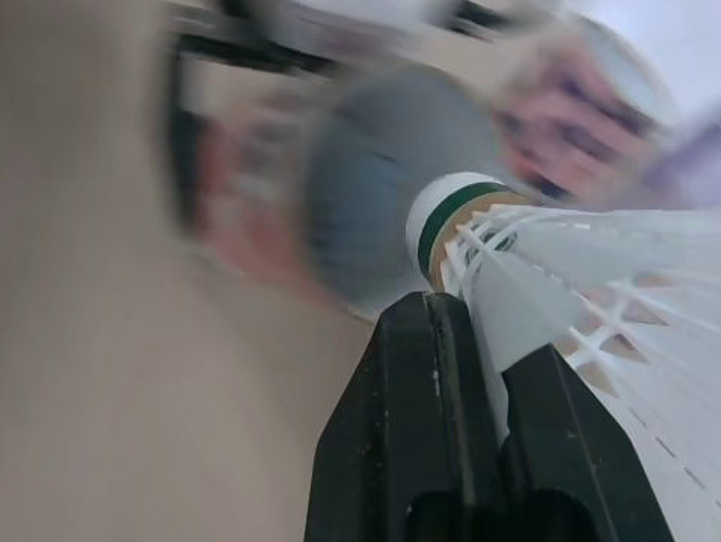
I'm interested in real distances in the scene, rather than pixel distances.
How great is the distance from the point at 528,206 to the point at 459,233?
1.5 centimetres

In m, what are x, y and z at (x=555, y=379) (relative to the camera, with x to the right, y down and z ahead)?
(0.023, 0.012, 0.067)

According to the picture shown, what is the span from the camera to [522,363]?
68 mm

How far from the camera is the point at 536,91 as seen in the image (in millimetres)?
275

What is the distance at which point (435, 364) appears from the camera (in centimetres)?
6.8

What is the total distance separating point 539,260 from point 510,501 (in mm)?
43

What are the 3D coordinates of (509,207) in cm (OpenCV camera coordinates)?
(2.8, -1.2, 10.8)

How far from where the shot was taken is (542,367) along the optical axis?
0.068 meters

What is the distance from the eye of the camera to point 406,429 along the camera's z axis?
61 mm

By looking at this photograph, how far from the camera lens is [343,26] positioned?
169 mm

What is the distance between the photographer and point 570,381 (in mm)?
67

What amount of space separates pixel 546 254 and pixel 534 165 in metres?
0.204

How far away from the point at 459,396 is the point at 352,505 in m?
0.016

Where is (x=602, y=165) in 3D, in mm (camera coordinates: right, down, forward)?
(116, -51, 272)

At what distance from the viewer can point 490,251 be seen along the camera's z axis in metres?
0.091

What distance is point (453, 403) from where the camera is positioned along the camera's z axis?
2.50 inches
